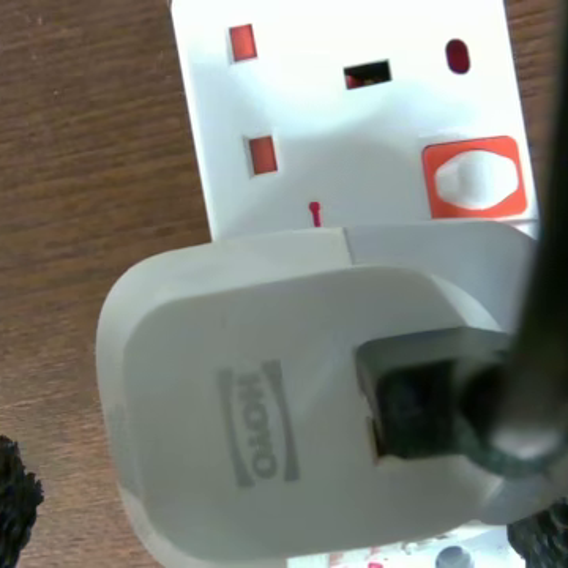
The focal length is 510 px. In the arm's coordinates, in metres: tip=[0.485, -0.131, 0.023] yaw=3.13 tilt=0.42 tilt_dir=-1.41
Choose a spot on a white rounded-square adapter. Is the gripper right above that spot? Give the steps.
White rounded-square adapter: at (246, 347)
Going straight down, the gripper lands at: (273, 470)
Gap right in the picture ≈ -0.002 m
Gap up in the picture ≈ 0.026 m
Picture right, in the arm's axes = (cos(yaw), sin(yaw)) = (cos(3.13), sin(3.13)) = (-1.000, 0.012)
Picture up, in the arm's axes = (-sin(yaw), cos(yaw)) = (-0.012, -1.000)
Move = gap right × picture right + gap up × picture up = -0.002 × (-1.000, 0.012) + 0.026 × (-0.012, -1.000) = (0.002, -0.026) m
Goal = tip + move = (0.485, -0.131) + (0.002, -0.026) = (0.487, -0.157) m
Length of the move = √(0.002² + (-0.026)²) = 0.026 m
Lined up (within 0.02 m)? 0.026 ≥ 0.02, so no
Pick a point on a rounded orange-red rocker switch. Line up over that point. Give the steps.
Rounded orange-red rocker switch: at (470, 179)
Going straight down, the gripper lands at: (273, 470)
Gap right in the picture ≈ 0.038 m
Gap up in the picture ≈ 0.056 m
Picture right, in the arm's axes = (cos(yaw), sin(yaw)) = (cos(3.13), sin(3.13)) = (-1.000, 0.012)
Picture up, in the arm's axes = (-sin(yaw), cos(yaw)) = (-0.012, -1.000)
Move = gap right × picture right + gap up × picture up = 0.038 × (-1.000, 0.012) + 0.056 × (-0.012, -1.000) = (-0.039, -0.056) m
Goal = tip + move = (0.485, -0.131) + (-0.039, -0.056) = (0.446, -0.187) m
Length of the move = √((-0.039)² + (-0.056)²) = 0.068 m
Lined up before moving (within 0.02 m)? 0.068 ≥ 0.02, so no
